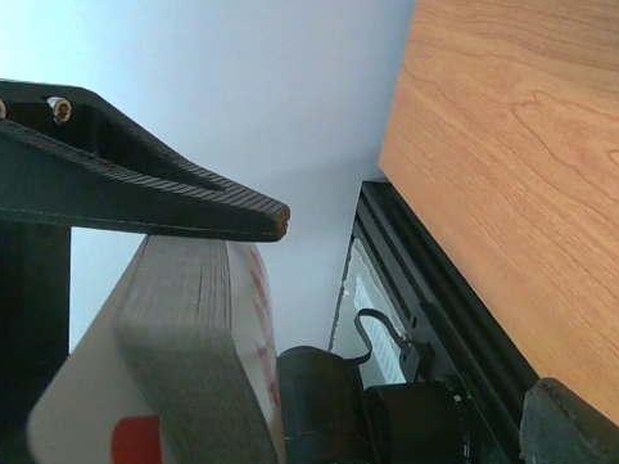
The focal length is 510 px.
### What is the Euclidean distance from the gripper fingertips to the playing card @ (99, 446), in cm?
5.3

